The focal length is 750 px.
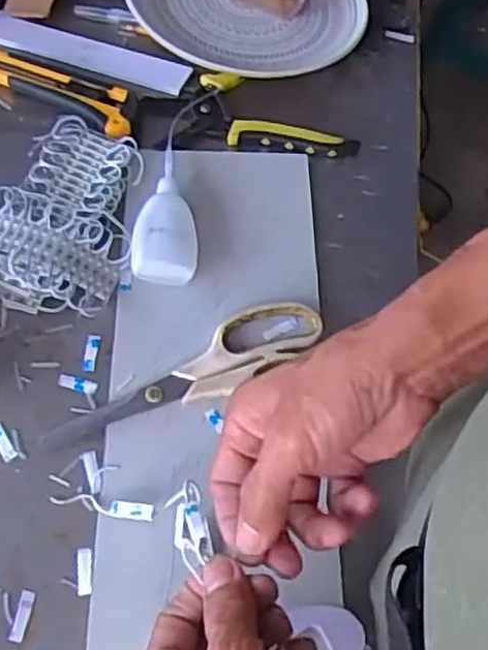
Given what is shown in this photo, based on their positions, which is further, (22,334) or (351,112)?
(351,112)

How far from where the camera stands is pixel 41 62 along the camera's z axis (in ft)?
1.958

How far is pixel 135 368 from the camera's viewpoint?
1.600 ft

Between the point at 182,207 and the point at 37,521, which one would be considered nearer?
the point at 37,521

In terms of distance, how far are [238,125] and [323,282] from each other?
0.479 feet

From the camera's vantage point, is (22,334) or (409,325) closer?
(409,325)

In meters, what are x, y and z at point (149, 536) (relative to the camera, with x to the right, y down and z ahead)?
(-0.053, 0.118, 0.430)

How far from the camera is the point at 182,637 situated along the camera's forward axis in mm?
364

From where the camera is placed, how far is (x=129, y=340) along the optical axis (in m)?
0.499

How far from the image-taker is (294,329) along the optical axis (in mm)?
503

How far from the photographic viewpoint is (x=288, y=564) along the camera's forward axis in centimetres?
37.2

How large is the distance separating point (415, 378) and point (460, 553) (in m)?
0.106

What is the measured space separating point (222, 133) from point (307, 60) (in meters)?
0.098

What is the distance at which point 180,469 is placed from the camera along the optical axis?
45.0cm

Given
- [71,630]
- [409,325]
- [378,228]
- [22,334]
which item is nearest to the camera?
[409,325]

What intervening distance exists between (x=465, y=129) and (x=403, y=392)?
123.8 cm

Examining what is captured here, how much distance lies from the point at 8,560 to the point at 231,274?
226 millimetres

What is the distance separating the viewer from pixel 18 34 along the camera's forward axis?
0.607 m

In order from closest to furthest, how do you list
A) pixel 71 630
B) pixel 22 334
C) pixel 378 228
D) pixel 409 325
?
pixel 409 325, pixel 71 630, pixel 22 334, pixel 378 228

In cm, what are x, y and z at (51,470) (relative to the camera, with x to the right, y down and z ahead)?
(-11.6, 8.7, 45.8)

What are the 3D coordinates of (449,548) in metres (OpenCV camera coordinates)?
(0.071, 0.076, 0.268)

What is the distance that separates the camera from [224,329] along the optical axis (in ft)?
1.626
